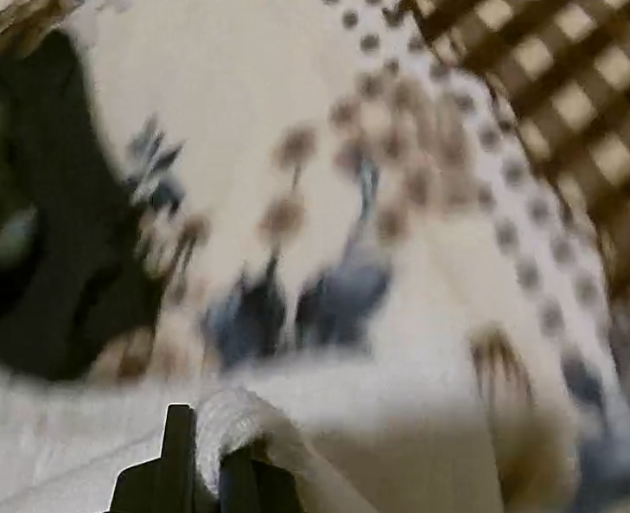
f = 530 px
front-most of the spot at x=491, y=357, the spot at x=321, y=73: The spot at x=491, y=357
